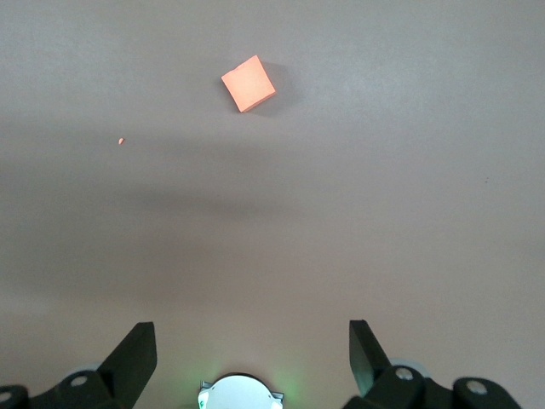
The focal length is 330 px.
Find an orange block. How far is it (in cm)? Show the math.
Pixel: (249, 84)
Edge pixels: (238, 65), (259, 102)
Apparent size = sqrt((259 - 238)^2 + (102 - 65)^2) = 43 px
Real size: about 6.2 cm
Distance from the camera = focal length * real size / apparent size = 330 * 6.2 / 43 = 47.6 cm
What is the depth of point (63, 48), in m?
0.555
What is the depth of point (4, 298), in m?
0.708
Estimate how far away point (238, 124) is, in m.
0.573
